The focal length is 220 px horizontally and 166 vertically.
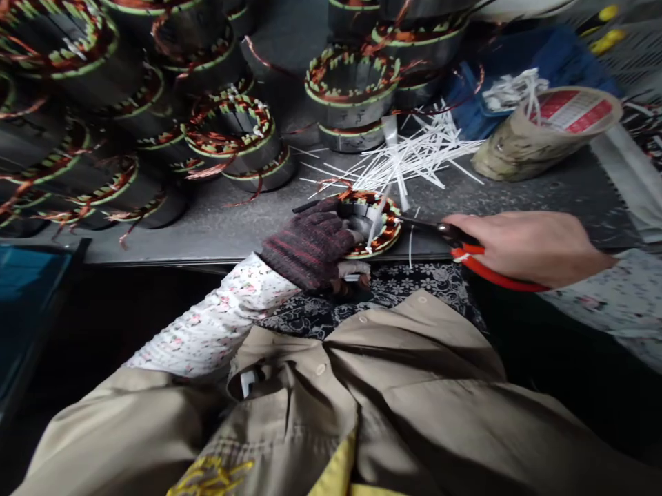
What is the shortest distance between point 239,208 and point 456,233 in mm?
306

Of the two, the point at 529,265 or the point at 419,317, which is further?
the point at 419,317

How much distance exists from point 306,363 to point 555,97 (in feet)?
1.639

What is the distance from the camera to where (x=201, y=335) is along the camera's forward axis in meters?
0.205

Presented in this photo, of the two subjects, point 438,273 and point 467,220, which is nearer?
point 467,220

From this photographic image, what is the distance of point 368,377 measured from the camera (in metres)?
0.230

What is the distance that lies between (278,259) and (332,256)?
5.5cm

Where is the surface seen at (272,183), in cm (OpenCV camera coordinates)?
(-9.5, -13.7, 33.3)

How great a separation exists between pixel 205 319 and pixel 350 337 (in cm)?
22.3

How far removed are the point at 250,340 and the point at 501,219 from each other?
491 mm

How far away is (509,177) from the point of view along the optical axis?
1.046 ft

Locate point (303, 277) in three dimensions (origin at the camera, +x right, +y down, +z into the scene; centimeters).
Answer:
(-2.9, 3.8, 21.4)

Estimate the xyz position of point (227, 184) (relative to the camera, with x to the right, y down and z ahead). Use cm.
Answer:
(-18.5, -15.0, 36.3)

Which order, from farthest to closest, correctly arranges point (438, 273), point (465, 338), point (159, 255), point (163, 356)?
point (438, 273) > point (465, 338) > point (159, 255) > point (163, 356)

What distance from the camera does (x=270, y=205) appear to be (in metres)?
0.341

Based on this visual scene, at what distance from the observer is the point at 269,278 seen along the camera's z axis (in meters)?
0.206

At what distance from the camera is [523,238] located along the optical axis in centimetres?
21.1

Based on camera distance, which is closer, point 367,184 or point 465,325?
point 367,184

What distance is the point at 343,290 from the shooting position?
0.802 m

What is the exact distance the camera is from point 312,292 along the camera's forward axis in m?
0.550

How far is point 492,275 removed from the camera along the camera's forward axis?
0.769 ft

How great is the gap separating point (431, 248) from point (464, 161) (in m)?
0.189

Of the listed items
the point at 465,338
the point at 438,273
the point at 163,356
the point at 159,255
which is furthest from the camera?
the point at 438,273
